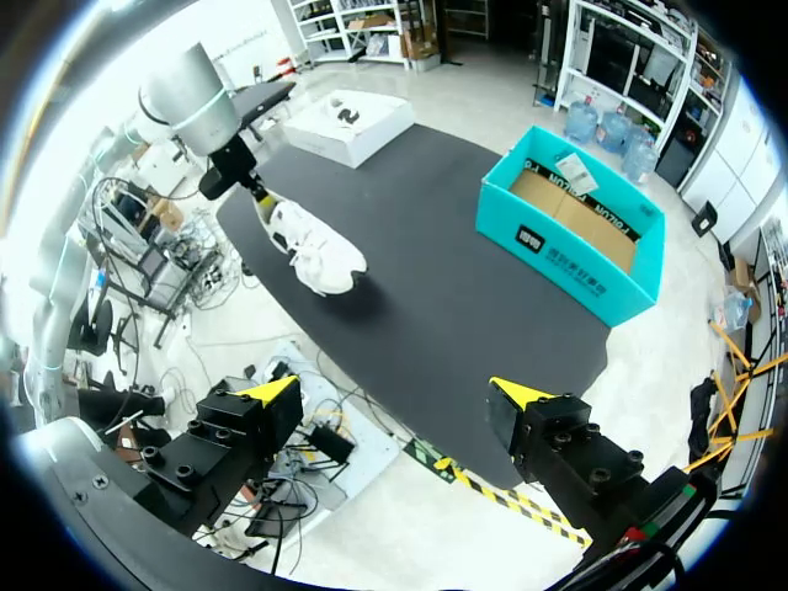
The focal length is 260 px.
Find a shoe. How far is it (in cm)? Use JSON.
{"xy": [326, 261], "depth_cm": 42.7}
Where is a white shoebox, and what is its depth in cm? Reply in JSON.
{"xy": [340, 138], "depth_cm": 63.0}
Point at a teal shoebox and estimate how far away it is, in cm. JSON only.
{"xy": [595, 240], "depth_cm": 50.2}
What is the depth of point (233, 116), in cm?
27.1
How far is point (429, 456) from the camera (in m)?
1.033
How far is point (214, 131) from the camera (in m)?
0.254
